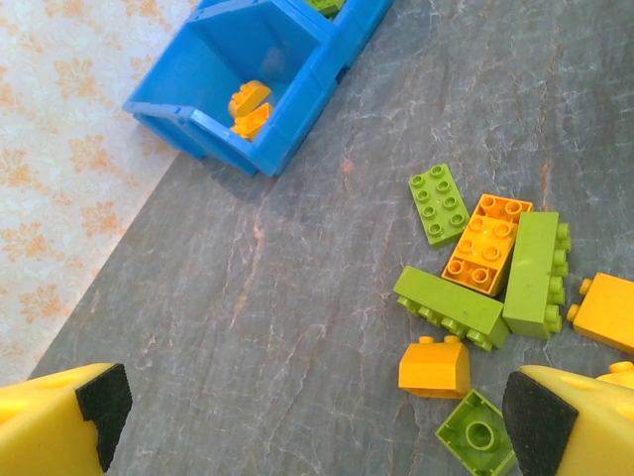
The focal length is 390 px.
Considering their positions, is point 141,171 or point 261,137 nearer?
point 261,137

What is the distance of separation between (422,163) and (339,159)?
0.296ft

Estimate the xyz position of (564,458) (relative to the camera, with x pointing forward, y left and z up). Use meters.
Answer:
(0.073, -0.048, -0.042)

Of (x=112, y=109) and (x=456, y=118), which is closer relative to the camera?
(x=456, y=118)

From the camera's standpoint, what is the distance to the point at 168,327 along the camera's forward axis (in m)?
0.41

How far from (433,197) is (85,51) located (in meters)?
0.49

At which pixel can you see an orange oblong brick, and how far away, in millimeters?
(485,243), 240 millimeters

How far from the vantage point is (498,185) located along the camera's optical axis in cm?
27.4

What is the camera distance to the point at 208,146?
1.372 ft

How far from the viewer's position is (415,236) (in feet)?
0.96

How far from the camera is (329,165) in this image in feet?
1.27

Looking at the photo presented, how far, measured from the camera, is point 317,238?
1.148ft

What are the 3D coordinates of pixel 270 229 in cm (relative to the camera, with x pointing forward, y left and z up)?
(39.2, 4.1, 0.9)

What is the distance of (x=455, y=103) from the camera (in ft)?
1.09

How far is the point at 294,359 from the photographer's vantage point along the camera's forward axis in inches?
11.91

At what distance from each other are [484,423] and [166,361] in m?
0.30

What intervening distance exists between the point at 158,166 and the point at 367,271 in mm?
431

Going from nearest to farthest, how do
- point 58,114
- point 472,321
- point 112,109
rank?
point 472,321 → point 58,114 → point 112,109
